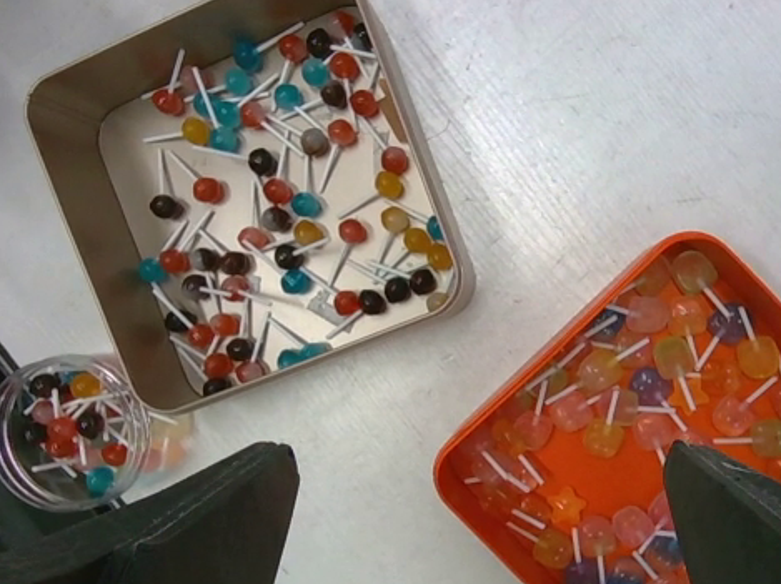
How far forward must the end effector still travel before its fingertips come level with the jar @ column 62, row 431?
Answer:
12.2 centimetres
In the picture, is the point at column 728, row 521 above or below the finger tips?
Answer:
Below
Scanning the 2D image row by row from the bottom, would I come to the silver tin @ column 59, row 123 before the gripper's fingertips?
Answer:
No
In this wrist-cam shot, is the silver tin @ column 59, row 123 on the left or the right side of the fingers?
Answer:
Left
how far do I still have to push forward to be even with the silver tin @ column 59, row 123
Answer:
24.4 centimetres
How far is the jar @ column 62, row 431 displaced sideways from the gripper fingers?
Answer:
22.9 centimetres to the left
